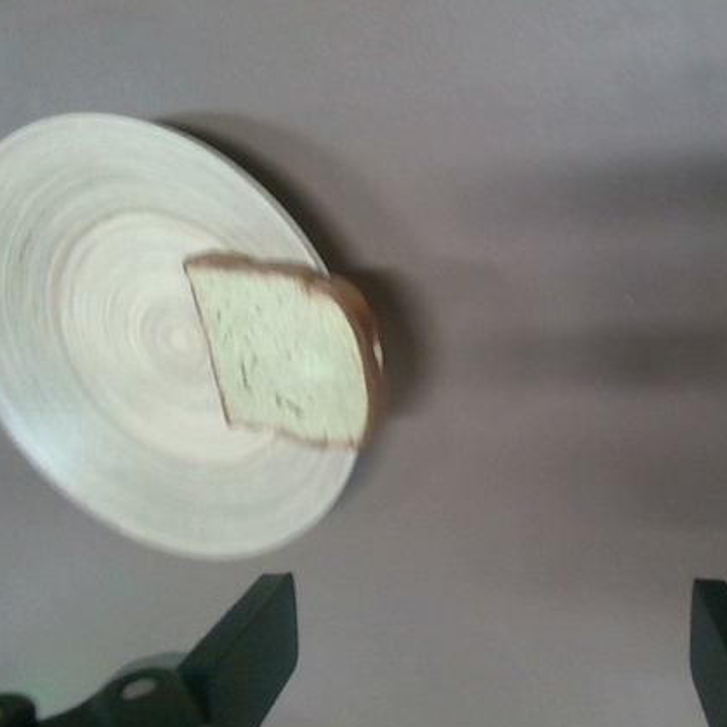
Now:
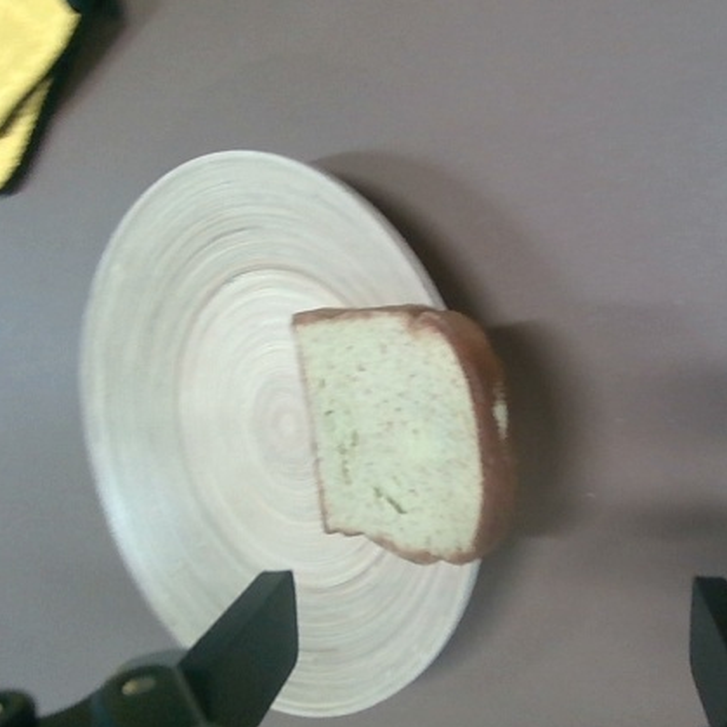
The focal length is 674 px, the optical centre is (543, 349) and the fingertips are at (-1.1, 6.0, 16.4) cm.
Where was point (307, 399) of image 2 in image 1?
[203, 325]
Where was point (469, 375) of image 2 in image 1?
[355, 327]
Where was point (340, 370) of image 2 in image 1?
[238, 309]
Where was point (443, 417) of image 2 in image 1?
[334, 352]
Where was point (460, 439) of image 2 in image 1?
[349, 369]
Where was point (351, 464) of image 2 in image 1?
[251, 376]
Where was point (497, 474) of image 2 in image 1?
[377, 391]
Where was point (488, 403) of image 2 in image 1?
[369, 345]
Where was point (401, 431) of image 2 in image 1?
[298, 358]
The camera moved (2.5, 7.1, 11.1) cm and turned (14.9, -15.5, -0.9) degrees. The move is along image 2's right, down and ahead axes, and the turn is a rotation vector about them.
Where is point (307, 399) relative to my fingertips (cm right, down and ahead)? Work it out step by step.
Match in image 1: (203, 325)
Lens distortion: small
With the camera's turn undone = (203, 325) rotated by (-14.9, 15.5, 0.9) degrees = (404, 494)
Parallax in x = 404 - 307 = 97 px
Pixels from centre = 404 - 543 = -139 px
Depth = (focal length × move right - pixels from centre × move ahead) / parallax = (674 × 2.5 - (-139) × 11.1) / 97 = (1685 - (-1542.9)) / 97 = 3227.9 / 97 = 33.3 cm
Right of the camera = (x - centre x) × depth / focal length = (307 - 543) × 33.3 / 674 = -11.7 cm
Down from the camera = (y - centre y) × depth / focal length = (399 - 349) × 33.3 / 674 = 2.5 cm
Offset = (right, down, depth) - fingertips = (-11.7, 2.5, 33.3) - (-1.1, 6.0, 16.4) = (-10.6, -3.5, 16.9) cm
Is that point where the fingertips would close? no
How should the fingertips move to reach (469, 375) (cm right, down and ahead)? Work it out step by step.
Match in image 1: (355, 327)
Lens distortion: small
With the camera's turn undone = (355, 327) rotated by (-14.9, 15.5, 0.9) degrees = (540, 502)
Parallax in y = 502 - 375 = 127 px
Pixels from centre = 502 - 349 = 153 px
Depth = (focal length × move down - pixels from centre × move ahead) / parallax = (674 × 7.1 - 153 × 11.1) / 127 = (4785.4 - 1698.3) / 127 = 3087.1 / 127 = 24.3 cm
Right of the camera = (x - centre x) × depth / focal length = (469 - 543) × 24.3 / 674 = -2.7 cm
Down from the camera = (y - centre y) × depth / focal length = (375 - 349) × 24.3 / 674 = 0.9 cm
Offset = (right, down, depth) - fingertips = (-2.7, 0.9, 24.3) - (-1.1, 6.0, 16.4) = (-1.6, -5.1, 7.9) cm
Is that point where the fingertips would close? no
